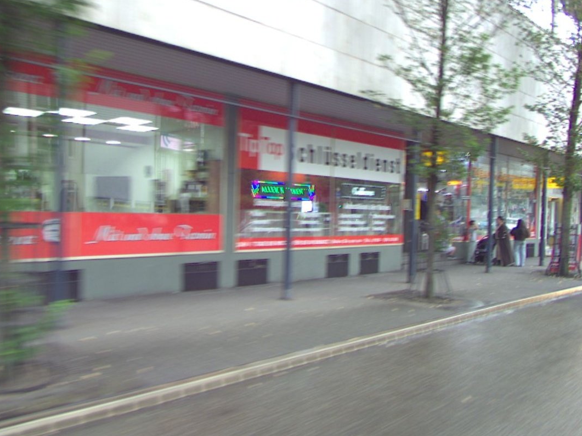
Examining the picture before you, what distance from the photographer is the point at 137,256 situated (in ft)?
29.5

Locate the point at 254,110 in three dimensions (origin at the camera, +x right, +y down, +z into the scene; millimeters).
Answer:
(-762, -2093, 11105)

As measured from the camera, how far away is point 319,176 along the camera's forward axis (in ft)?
46.6

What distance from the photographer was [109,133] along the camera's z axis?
11.5 meters

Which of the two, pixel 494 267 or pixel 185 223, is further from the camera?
pixel 494 267

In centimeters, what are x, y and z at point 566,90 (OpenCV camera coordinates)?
(748, -341, 1677)

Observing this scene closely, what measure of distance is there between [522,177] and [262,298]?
16114 mm

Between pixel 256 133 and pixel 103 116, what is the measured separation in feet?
10.2

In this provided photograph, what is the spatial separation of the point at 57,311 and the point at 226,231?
4.10m

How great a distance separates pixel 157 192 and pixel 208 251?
7.83 ft

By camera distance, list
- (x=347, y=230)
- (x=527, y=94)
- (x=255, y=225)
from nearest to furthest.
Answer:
(x=255, y=225), (x=347, y=230), (x=527, y=94)

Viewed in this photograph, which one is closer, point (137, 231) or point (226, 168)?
point (137, 231)

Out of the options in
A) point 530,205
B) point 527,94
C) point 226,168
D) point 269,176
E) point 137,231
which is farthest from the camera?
point 530,205

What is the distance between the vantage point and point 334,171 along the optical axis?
43.6ft

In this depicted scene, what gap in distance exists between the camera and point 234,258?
10.8 meters

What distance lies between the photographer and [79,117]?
32.6 ft

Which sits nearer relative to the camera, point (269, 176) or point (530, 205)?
point (269, 176)

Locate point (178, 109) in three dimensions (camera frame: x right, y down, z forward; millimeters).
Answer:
(-2015, -1878, 9604)

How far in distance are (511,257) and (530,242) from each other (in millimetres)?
5184

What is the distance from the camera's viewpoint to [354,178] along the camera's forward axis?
15291 millimetres

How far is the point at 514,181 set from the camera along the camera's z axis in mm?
22072

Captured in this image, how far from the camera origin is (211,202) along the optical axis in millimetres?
10382

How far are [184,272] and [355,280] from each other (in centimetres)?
440
